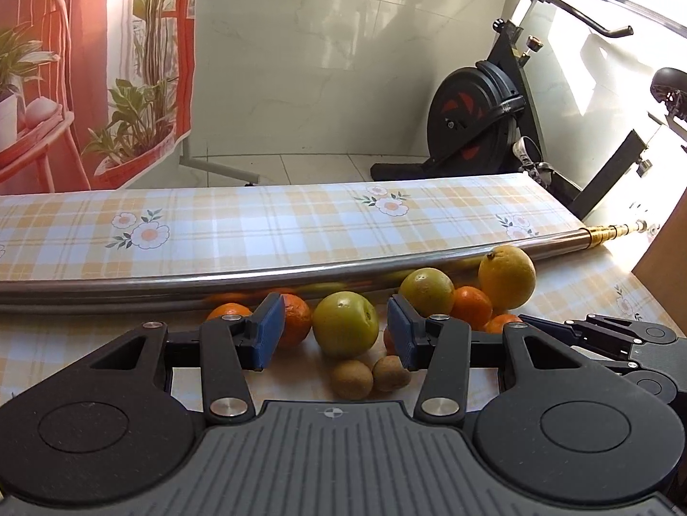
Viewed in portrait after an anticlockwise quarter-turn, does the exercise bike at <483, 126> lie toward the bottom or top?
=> Top.
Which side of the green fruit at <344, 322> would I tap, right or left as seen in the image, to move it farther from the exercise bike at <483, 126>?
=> Right.
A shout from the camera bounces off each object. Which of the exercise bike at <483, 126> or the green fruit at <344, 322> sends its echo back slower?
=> The exercise bike.
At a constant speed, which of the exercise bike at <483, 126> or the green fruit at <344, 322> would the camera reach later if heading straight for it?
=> The exercise bike.
